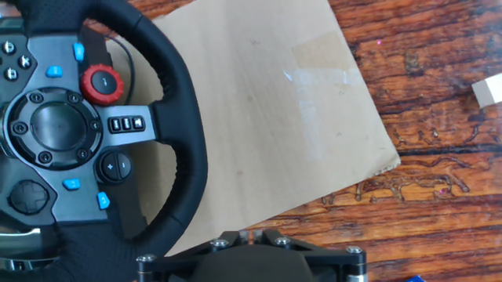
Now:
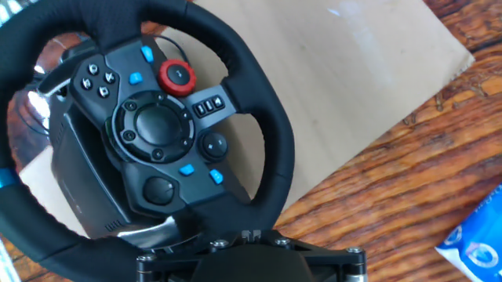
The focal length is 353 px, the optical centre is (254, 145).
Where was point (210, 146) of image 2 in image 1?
[110, 166]
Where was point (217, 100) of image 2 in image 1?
[138, 121]
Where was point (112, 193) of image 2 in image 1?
out of view
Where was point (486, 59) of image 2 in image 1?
[411, 165]
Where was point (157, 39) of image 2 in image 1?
[108, 41]
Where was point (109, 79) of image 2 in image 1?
[23, 63]
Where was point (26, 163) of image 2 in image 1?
out of view
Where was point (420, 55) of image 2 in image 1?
[353, 142]
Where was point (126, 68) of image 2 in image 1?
[48, 58]
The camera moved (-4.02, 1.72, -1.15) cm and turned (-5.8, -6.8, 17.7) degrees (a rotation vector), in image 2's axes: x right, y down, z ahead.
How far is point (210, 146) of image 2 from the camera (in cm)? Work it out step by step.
In image 1: (110, 166)
Lens distortion: small
With the camera's turn undone = (110, 166) rotated by (5.8, 6.8, -17.7) degrees = (164, 165)
Parallax in x = 164 - 210 = -46 px
Pixels from centre = 164 - 254 = -90 px
Depth = (focal length * move right - pixels from centre * move ahead) / parallax = (353 * (-4.02) - (-90) * (-1.15)) / (-46) = (-1419.06 - 103.5) / (-46) = -1522.56 / (-46) = 33.1 cm
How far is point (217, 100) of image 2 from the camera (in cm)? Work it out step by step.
In image 1: (138, 121)
Lens distortion: small
With the camera's turn undone = (138, 121) rotated by (5.8, 6.8, -17.7) degrees = (175, 116)
Parallax in x = 175 - 217 = -42 px
Pixels from centre = 175 - 254 = -79 px
Depth = (focal length * move right - pixels from centre * move ahead) / parallax = (353 * (-4.02) - (-79) * (-1.15)) / (-42) = (-1419.06 - 90.85) / (-42) = -1509.91 / (-42) = 36.0 cm
